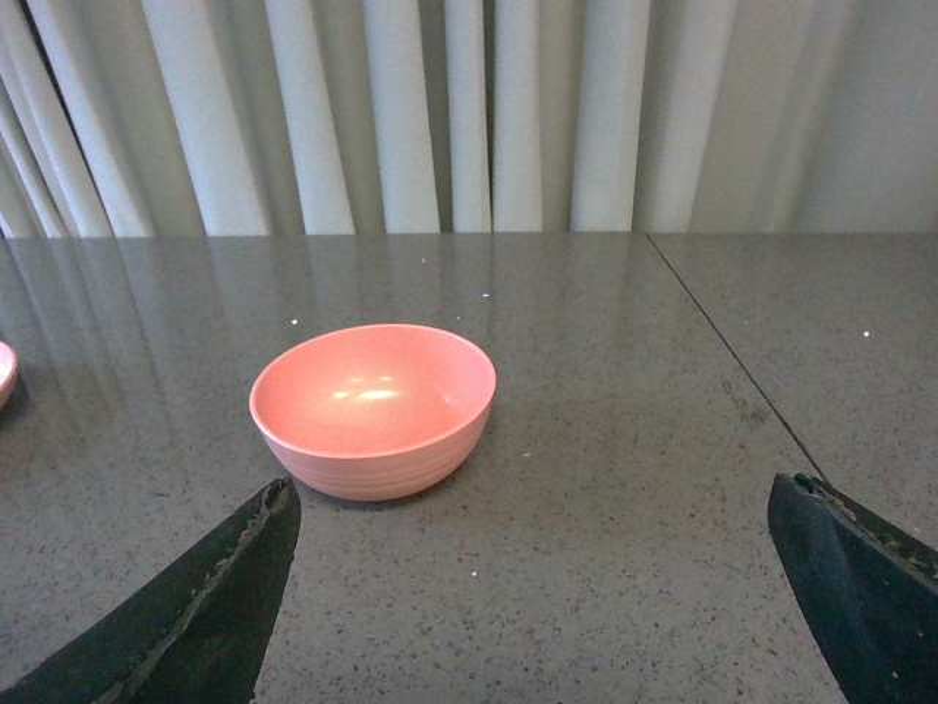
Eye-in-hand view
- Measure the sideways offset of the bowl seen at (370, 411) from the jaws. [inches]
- Left by 2.9 in
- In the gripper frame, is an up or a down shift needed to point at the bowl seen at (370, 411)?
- Down
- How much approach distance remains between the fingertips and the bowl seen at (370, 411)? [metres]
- Approx. 0.241 m
